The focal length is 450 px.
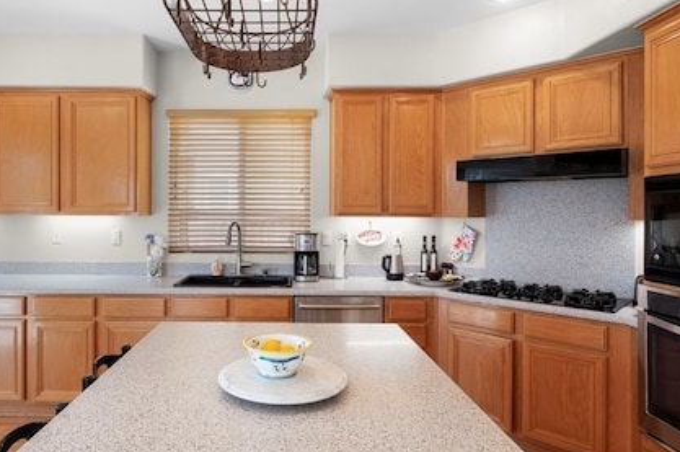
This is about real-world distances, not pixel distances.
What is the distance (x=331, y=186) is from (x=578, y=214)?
160cm

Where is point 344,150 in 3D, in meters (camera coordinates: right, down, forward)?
(0.01, -0.55, 3.30)

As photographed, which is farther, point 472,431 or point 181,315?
point 181,315

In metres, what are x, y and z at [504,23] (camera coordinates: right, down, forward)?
(1.03, -1.30, 3.02)

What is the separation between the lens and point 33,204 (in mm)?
3023

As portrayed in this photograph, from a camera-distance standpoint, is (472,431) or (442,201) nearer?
(472,431)

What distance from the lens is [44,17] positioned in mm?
2700

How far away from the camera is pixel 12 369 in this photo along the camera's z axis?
9.12 feet

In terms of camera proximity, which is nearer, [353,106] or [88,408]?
[88,408]

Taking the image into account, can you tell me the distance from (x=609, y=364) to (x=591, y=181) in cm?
114

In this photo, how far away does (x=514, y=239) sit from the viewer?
3.36 meters

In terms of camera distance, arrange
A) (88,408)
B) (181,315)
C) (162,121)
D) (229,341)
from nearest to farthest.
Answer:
(88,408)
(229,341)
(181,315)
(162,121)

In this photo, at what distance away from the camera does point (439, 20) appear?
3.09 metres

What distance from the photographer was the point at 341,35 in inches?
127

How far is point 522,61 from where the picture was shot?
2.95 meters

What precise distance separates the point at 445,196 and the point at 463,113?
59 cm

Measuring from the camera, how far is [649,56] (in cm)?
234

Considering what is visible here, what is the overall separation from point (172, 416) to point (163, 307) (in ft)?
6.63

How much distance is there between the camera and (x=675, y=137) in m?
2.18

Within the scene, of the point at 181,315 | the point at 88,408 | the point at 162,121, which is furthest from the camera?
the point at 162,121

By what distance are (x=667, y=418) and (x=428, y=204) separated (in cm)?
171

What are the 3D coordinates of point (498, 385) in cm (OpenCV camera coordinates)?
(90, 94, 284)

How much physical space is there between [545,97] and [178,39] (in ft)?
8.27
